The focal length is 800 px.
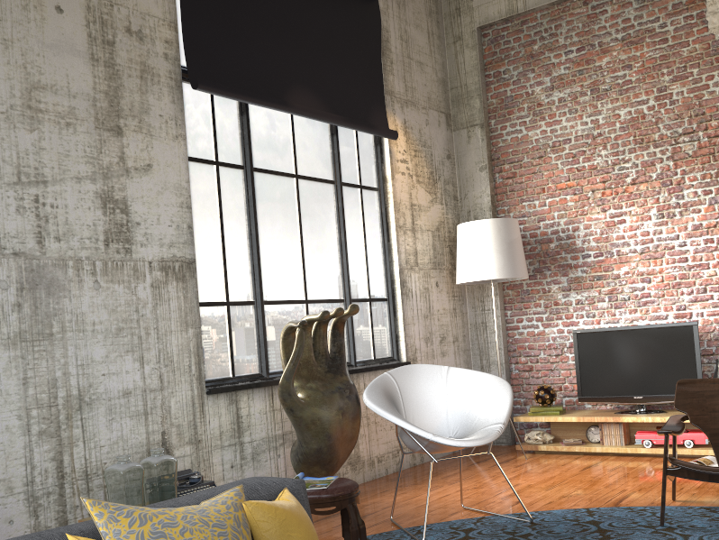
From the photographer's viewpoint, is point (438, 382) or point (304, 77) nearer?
point (438, 382)

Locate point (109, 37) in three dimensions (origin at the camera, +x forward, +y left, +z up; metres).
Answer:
(5.15, 1.59, 1.48)

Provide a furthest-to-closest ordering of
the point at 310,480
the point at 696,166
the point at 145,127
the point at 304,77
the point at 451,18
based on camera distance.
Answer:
the point at 451,18, the point at 696,166, the point at 304,77, the point at 145,127, the point at 310,480

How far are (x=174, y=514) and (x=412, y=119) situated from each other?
646 cm

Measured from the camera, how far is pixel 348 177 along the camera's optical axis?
7.22 m

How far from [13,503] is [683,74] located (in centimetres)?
646

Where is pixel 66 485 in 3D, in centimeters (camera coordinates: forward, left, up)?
(451, 169, -124)

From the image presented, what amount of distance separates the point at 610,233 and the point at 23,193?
535cm

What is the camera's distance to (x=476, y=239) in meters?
7.51

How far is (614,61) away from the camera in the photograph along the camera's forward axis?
7734 millimetres

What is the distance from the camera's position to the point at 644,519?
4.82 m

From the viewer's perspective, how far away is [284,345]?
5.61 m

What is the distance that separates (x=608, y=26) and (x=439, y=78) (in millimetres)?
1728

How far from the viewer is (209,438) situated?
213 inches

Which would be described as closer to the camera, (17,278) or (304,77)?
(17,278)

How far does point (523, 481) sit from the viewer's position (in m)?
6.26

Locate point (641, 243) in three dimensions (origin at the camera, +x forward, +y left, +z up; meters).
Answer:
(7.53, -2.64, 0.24)

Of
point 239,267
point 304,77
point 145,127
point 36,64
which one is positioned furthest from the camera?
point 304,77

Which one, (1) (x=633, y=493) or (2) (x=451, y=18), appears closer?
(1) (x=633, y=493)

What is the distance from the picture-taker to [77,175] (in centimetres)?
483

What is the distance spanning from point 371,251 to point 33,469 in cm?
380

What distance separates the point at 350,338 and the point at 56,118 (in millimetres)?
3149

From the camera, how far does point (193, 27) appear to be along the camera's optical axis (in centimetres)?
575
